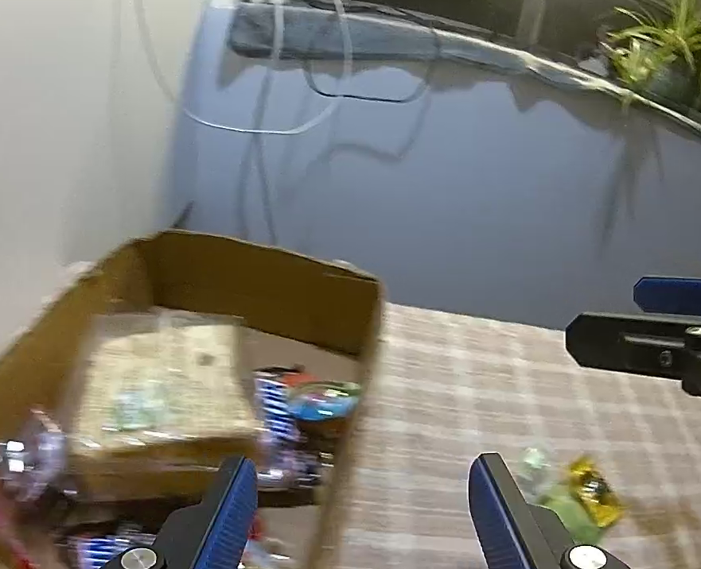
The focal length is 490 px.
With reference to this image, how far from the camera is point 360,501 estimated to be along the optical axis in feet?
0.776

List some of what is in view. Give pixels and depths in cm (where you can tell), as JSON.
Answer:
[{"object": "open cardboard box", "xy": [348, 494]}, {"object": "large beige pack", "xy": [159, 400], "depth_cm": 19.4}, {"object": "potted plant", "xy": [667, 40], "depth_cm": 61.1}, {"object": "yellow packet", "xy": [597, 490], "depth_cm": 25.0}]

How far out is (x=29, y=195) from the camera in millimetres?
312

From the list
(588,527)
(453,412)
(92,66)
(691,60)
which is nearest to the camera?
(588,527)

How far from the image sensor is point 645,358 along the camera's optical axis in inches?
5.00

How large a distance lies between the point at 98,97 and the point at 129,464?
1.195ft

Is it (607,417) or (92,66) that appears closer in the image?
(607,417)

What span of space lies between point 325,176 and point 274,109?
5.29 inches

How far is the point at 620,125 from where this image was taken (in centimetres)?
68.4

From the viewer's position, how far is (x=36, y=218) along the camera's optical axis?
32.8 cm

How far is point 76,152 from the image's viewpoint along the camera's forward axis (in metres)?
0.375

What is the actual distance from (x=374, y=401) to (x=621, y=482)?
175 mm

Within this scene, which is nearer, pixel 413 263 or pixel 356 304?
pixel 356 304

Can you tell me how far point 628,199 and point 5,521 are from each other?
2.970ft

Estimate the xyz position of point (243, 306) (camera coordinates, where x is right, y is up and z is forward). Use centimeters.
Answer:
(-7.2, -1.4, 32.7)

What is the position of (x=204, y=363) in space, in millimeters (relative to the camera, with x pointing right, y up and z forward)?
(-70, -37, 224)

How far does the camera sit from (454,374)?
330 millimetres

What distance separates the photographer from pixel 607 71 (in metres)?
1.163
